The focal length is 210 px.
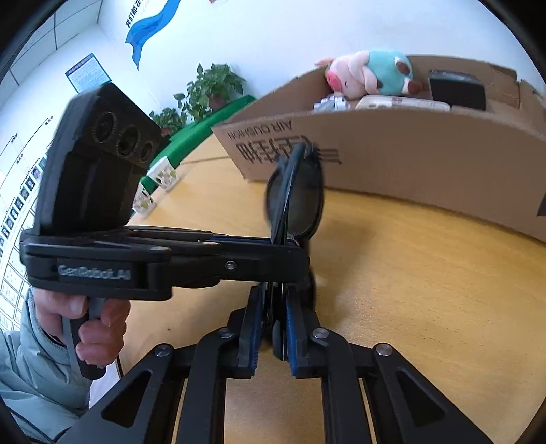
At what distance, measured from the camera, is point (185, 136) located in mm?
1117

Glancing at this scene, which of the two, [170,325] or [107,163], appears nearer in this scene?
[107,163]

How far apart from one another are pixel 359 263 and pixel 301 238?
0.177ft

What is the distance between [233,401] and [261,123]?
0.24 m

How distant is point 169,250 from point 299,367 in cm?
6.4

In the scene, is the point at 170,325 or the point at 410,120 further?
the point at 170,325

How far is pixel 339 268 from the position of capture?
0.489ft

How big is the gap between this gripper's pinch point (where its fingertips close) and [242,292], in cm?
5.7

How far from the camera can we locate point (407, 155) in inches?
4.88

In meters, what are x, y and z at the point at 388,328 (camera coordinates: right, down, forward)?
(0.071, 0.056, 0.106)

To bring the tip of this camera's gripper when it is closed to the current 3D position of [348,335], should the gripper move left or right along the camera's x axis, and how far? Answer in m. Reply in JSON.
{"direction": "right", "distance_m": 0.046}

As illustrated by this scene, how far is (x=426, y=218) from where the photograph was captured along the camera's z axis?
0.443 ft

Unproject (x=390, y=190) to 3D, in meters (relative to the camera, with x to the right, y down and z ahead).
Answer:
(0.104, -0.042, 0.162)

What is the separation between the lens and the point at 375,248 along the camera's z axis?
0.14m

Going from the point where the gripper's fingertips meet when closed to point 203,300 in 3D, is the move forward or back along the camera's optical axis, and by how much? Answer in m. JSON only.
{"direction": "forward", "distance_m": 0.063}

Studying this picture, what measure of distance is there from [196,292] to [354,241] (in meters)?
0.16

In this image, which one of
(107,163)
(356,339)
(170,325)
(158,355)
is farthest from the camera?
(170,325)

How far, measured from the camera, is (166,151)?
1139 mm

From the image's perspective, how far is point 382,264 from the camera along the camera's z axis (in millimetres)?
134

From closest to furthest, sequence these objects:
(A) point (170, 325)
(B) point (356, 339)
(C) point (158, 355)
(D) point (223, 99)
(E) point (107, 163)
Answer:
1. (C) point (158, 355)
2. (E) point (107, 163)
3. (B) point (356, 339)
4. (A) point (170, 325)
5. (D) point (223, 99)

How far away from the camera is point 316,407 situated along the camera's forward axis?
0.09 m

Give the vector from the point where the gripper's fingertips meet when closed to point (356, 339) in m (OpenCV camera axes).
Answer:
(0.050, 0.027, -0.017)

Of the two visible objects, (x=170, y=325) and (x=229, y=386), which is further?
(x=170, y=325)

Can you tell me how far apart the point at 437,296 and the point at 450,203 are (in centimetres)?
8.2

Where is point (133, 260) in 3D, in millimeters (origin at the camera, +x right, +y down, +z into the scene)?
(-49, 8, 62)

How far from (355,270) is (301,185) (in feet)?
0.23

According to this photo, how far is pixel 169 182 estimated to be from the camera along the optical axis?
0.48m
